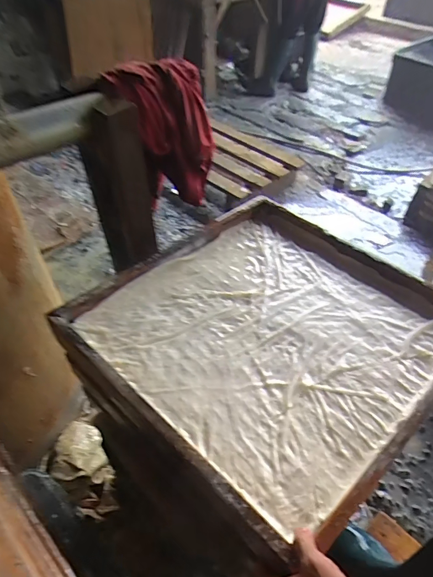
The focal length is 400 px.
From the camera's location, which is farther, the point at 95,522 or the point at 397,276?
the point at 95,522

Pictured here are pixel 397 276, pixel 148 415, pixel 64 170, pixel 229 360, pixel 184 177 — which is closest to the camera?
pixel 148 415

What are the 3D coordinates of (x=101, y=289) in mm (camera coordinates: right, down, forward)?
(-193, 5, 690)

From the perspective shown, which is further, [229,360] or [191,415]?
[229,360]

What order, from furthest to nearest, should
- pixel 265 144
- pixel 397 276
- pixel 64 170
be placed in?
pixel 265 144 → pixel 64 170 → pixel 397 276

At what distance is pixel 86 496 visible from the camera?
929 mm

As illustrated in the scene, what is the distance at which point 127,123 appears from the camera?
713 mm

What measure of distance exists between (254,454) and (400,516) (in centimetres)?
70.2

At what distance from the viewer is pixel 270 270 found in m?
0.76

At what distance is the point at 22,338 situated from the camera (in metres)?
0.86

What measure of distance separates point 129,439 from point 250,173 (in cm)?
147.4

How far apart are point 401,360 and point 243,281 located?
0.988ft

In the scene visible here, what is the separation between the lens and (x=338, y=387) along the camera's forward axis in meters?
0.56

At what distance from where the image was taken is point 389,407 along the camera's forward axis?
536 millimetres

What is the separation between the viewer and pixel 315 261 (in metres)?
0.78

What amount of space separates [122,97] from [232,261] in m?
0.33

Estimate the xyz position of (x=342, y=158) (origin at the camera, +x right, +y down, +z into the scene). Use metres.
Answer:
(0.792, -0.803, 2.564)

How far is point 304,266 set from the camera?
2.514ft

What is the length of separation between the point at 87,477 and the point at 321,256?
756mm

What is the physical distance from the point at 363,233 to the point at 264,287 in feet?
4.30

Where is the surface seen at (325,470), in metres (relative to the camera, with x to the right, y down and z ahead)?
(0.138, 0.231, 0.476)

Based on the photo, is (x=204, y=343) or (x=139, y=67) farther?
(x=139, y=67)

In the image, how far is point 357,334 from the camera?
2.091ft
